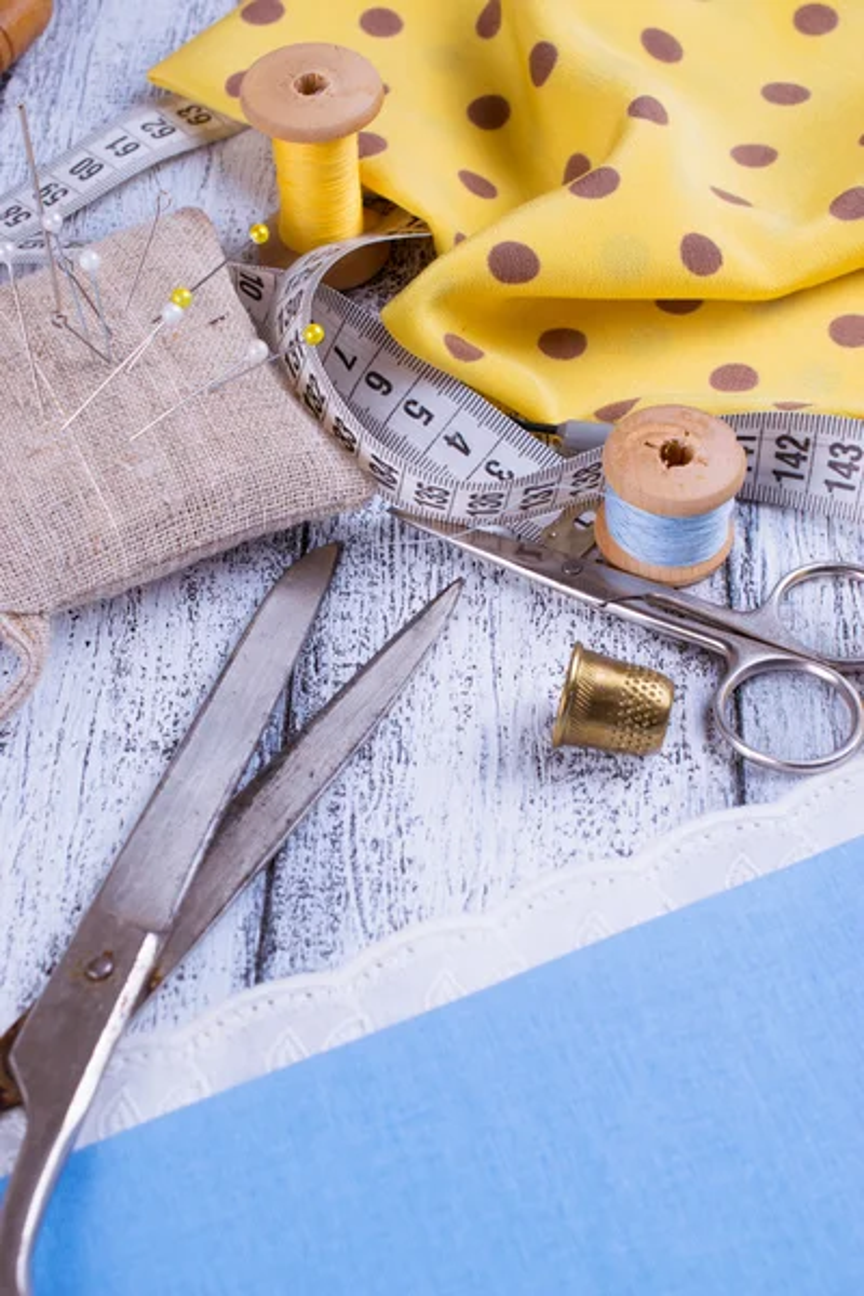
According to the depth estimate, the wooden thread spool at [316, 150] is 490 millimetres from the camera.
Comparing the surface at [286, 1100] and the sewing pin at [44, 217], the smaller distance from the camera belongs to the surface at [286, 1100].
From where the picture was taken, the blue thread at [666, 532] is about 450 millimetres away.
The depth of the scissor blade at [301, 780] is 429 millimetres.
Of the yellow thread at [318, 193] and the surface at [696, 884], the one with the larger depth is the yellow thread at [318, 193].
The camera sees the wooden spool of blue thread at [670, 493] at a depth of 443 millimetres.
